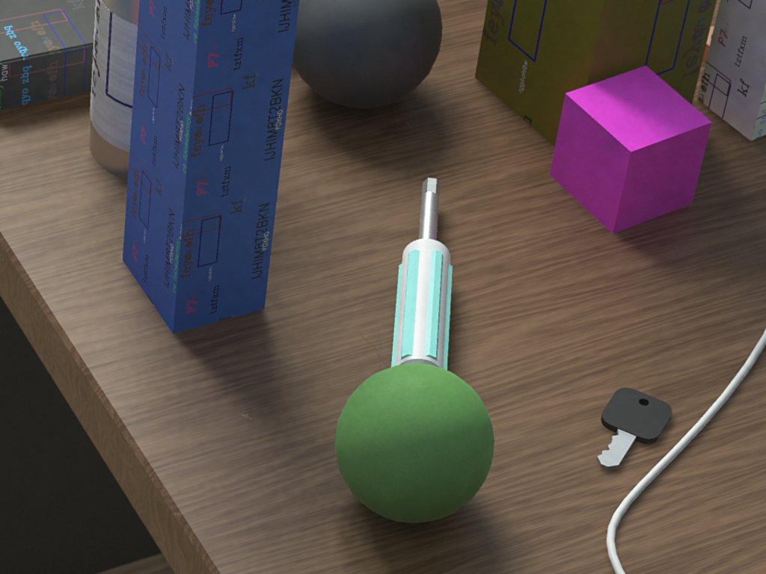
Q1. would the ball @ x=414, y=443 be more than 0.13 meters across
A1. No.

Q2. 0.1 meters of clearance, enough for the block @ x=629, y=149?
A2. Yes.

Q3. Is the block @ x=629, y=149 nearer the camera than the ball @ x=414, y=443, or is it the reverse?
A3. The ball.

